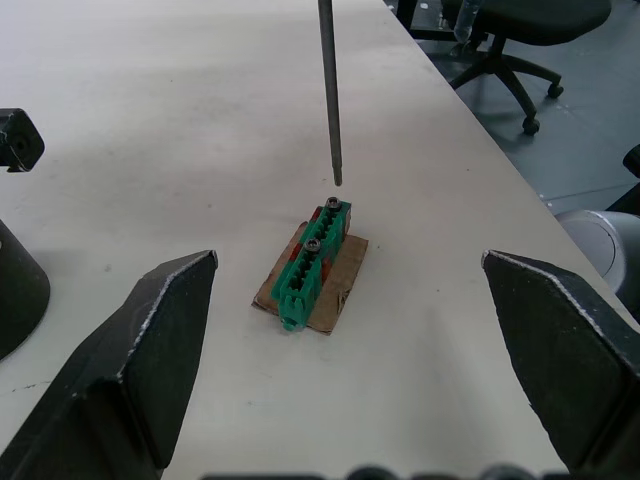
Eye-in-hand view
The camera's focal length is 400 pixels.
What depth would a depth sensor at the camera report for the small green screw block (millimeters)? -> 125mm
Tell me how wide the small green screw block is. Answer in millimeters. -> 14mm
